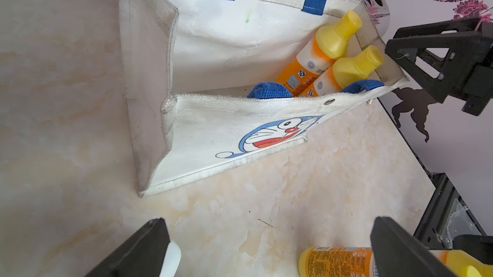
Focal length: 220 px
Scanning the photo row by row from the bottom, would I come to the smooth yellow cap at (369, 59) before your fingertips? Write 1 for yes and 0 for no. 0
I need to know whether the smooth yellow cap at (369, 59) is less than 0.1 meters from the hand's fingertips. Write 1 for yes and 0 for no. 0
